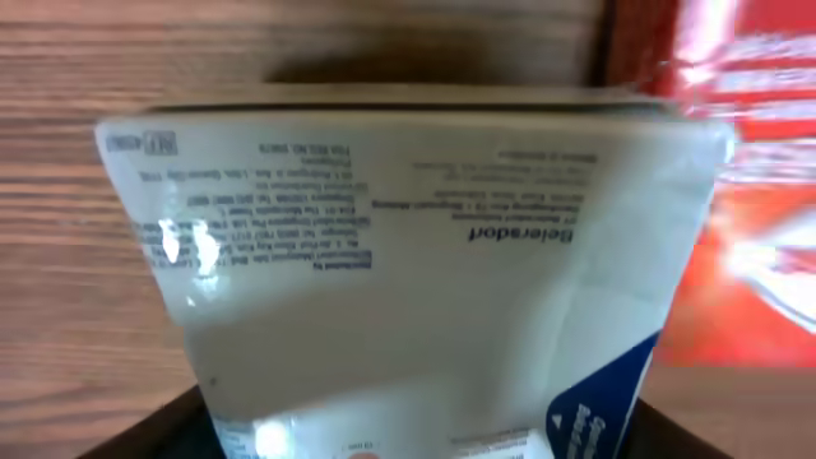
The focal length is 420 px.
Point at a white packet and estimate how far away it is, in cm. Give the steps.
Position in the image: (417, 242)
Opposite edges: (154, 272), (680, 272)
Apparent span = 680 - 154 = 526 px
Physical span ≈ 7.1 cm
Distance = focal length · physical span / apparent span = 420 · 7.1 / 526 = 5.7 cm
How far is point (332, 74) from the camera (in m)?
0.097
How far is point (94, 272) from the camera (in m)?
0.122
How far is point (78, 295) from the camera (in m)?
0.125
